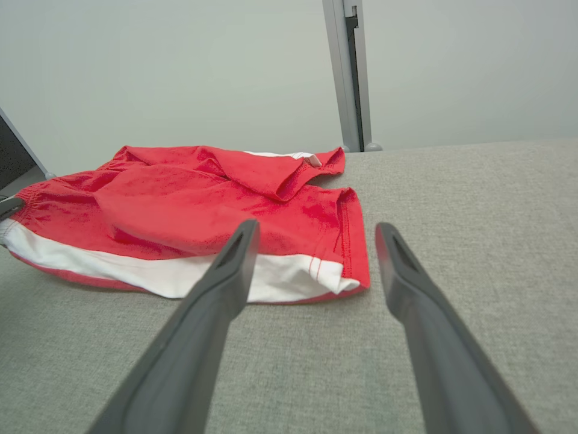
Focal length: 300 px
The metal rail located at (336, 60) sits 22.0 in from the camera.
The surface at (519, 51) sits 17.6 in from the camera.
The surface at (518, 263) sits 6.7 in from the camera.
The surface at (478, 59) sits 18.7 in from the camera.
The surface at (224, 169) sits 12.7 in from the camera.
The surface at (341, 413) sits 5.3 in from the camera.
